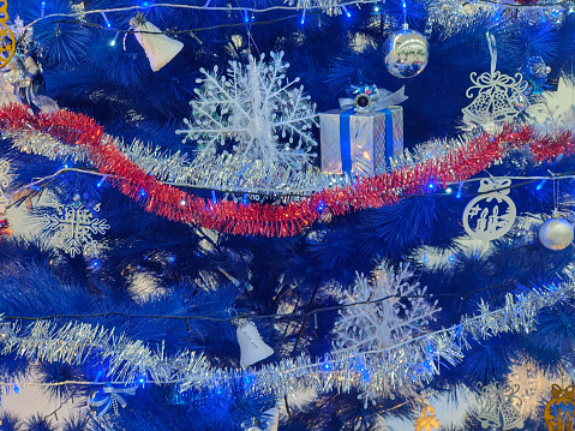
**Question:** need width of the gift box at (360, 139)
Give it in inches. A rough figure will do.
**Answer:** 4in

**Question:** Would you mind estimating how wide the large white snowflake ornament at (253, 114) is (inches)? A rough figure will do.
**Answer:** 7in

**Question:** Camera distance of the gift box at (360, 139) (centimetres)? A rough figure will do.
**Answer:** 143cm

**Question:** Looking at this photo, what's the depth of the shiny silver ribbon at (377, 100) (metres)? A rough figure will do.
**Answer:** 1.47m

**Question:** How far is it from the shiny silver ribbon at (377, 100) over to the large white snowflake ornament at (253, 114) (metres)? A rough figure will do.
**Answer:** 0.18m

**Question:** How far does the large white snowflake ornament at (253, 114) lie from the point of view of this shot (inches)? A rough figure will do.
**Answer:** 58in

